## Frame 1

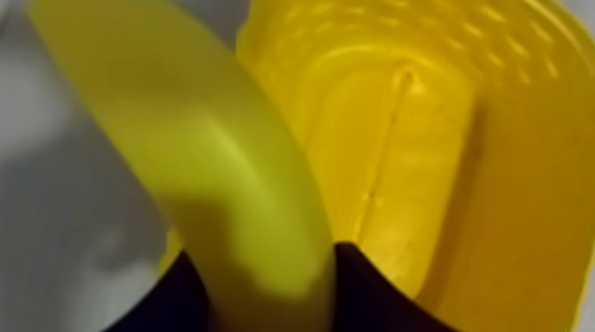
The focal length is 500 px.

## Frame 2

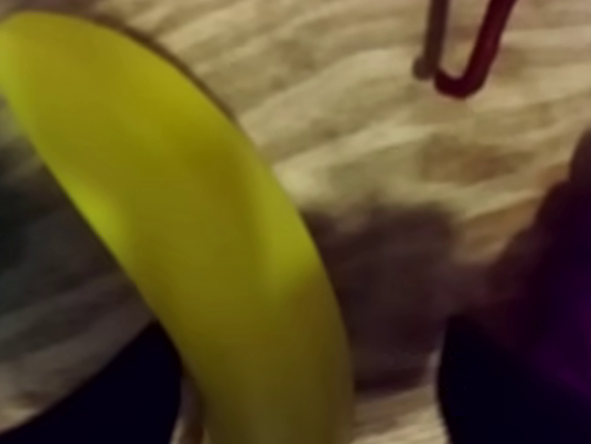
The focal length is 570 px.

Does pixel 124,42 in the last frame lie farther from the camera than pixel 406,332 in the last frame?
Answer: No.
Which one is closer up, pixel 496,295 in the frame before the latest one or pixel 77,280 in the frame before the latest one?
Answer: Pixel 496,295 in the frame before the latest one.
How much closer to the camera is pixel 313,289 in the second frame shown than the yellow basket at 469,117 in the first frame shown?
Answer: 210 mm.
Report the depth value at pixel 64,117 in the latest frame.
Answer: 89 mm.
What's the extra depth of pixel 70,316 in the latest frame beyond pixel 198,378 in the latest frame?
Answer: 31 mm.
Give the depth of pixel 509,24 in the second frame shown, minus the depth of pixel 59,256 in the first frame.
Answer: -190 mm.
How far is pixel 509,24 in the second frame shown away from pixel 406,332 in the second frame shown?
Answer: 81 mm.
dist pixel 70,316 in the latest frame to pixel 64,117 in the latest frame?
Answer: 64 mm.
